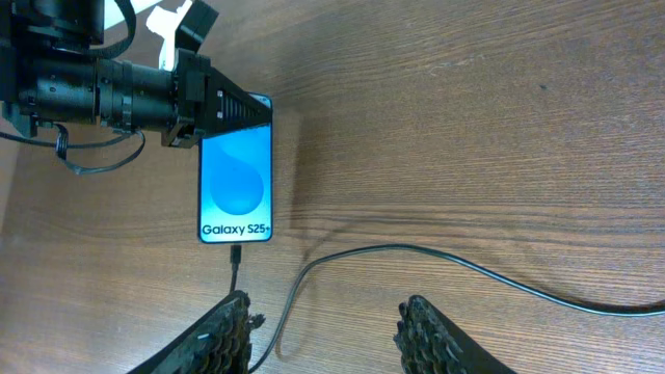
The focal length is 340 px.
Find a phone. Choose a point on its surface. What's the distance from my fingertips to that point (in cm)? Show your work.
Where the fingertips would meet: pixel (328, 309), depth ≈ 9.5 cm
Phone: pixel (236, 152), depth ≈ 34.1 cm
Ahead = object depth − fingertip depth = 34.1 − 9.5 = 24.6 cm
Right of the fingertips ≈ -9.4 cm
Down from the fingertips ≈ -6.9 cm
Total distance = √(ahead² + right² + down²) = √(24.6² + (-9.4)² + (-6.9)²) = 27.2 cm
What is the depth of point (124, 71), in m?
0.268
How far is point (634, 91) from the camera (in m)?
0.249
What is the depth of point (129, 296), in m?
0.483
